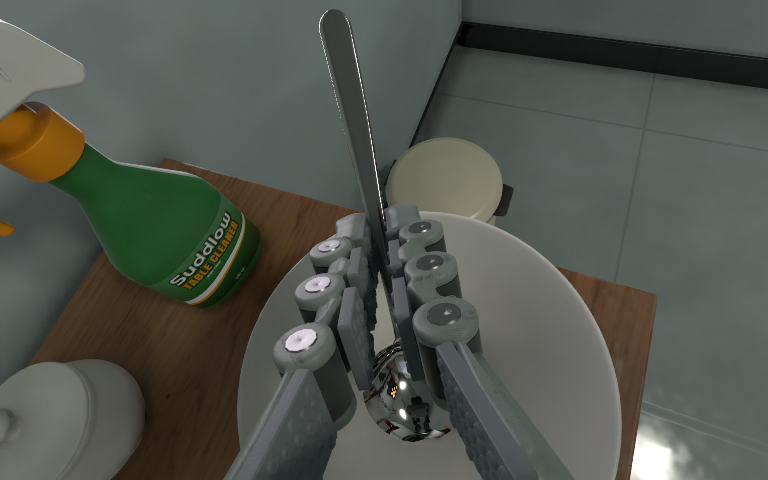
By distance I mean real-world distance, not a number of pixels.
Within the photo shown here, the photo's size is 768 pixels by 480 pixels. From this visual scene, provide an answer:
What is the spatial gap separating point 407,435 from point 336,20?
17.2 cm

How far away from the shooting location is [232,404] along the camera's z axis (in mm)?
297

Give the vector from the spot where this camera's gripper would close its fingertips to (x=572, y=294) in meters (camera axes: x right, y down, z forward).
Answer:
(0.097, 0.022, 0.056)

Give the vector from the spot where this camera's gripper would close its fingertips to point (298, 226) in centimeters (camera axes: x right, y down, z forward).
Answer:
(-7.3, -1.7, 19.8)

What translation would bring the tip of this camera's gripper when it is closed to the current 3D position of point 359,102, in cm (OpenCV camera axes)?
(-0.9, -5.8, 0.3)

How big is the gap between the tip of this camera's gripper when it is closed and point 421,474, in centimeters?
15.9

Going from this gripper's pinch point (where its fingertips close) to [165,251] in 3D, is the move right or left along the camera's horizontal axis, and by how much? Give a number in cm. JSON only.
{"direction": "left", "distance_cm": 13.6}

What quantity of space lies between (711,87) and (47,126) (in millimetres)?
1646

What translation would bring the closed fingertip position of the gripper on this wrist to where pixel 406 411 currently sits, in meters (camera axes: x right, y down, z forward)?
(0.011, 0.073, 0.033)

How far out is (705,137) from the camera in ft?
3.92

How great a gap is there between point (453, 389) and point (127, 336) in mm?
346

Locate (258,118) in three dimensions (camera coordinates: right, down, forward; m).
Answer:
(-0.171, -0.165, 0.548)

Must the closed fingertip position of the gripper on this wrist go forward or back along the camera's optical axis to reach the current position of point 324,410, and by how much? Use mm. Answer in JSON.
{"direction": "back", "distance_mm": 59}

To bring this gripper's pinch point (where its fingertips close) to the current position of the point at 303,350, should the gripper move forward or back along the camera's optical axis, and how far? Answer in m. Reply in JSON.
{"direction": "back", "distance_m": 0.059}

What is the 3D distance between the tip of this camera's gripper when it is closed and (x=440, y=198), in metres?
0.69

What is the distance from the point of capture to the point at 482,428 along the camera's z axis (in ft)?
0.21

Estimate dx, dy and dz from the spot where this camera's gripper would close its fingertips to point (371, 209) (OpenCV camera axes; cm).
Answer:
(-0.4, -1.7, 0.5)

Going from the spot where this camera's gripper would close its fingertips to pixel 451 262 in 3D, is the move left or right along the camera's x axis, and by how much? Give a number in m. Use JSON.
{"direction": "right", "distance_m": 0.019}

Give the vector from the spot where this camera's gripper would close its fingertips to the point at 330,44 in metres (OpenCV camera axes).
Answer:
(-0.019, -0.078, 0.000)

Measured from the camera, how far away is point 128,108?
374mm
